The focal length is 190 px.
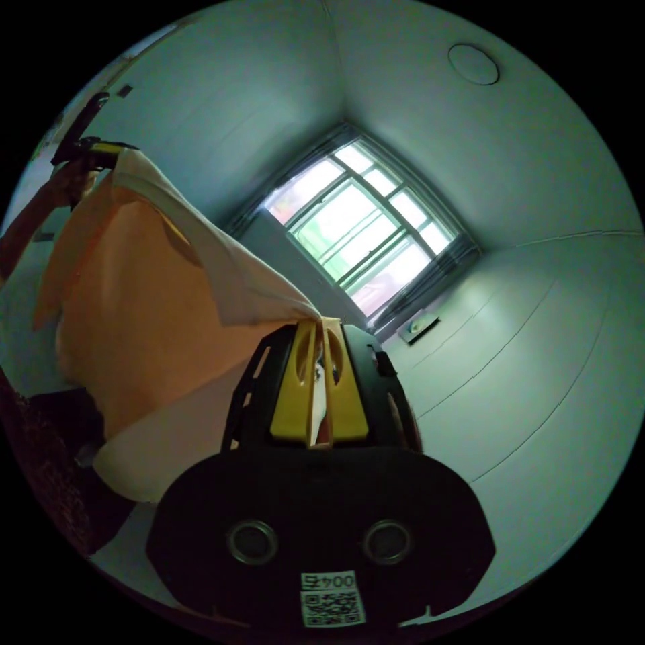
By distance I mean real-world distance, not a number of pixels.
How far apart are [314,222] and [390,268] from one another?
1252 millimetres

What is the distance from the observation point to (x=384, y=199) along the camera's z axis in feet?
7.06

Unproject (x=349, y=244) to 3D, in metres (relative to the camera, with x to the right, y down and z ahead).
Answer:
(0.350, -1.143, 2.428)

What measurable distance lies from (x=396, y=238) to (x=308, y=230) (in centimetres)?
124.0

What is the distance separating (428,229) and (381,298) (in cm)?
120.9

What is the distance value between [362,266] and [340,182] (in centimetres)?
129.0

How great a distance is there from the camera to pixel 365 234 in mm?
2353

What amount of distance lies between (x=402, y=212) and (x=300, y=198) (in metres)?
1.47

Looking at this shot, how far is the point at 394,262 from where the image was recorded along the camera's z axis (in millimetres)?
2369

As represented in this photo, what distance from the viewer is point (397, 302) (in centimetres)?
236.6

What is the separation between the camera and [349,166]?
2.12m

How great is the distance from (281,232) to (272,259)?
0.40 m

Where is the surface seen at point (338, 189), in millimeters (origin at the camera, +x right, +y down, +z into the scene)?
(198, -1971, 2253)

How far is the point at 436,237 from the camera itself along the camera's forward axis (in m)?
2.16

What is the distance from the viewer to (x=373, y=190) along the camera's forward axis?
2144 mm

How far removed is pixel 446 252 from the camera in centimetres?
205.8

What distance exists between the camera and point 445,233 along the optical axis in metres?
2.12

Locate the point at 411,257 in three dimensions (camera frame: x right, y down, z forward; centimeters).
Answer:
(119.2, -94.6, 229.5)
